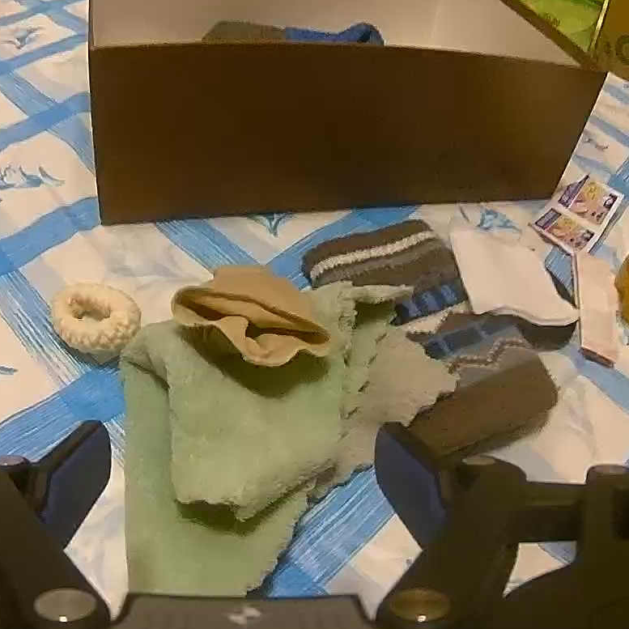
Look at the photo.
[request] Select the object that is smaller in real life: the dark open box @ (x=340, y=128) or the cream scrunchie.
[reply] The cream scrunchie
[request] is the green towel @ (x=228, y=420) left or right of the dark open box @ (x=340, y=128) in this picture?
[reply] Left
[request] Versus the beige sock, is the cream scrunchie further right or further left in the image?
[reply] Left
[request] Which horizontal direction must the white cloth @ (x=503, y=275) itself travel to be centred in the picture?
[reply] Left
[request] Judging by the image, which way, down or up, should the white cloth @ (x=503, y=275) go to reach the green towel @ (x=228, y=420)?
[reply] Down
